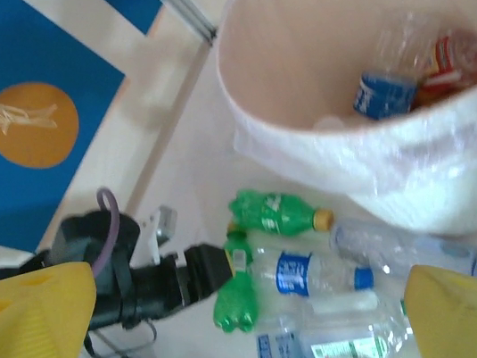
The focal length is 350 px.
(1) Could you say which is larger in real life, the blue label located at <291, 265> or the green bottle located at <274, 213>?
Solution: the green bottle
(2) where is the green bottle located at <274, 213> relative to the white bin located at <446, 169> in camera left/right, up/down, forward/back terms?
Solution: 84 millimetres left, 72 millimetres down, 271 millimetres forward
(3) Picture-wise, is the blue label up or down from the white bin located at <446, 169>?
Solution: down
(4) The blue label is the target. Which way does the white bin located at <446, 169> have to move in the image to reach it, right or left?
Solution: left
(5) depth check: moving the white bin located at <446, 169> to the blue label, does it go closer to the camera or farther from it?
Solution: farther
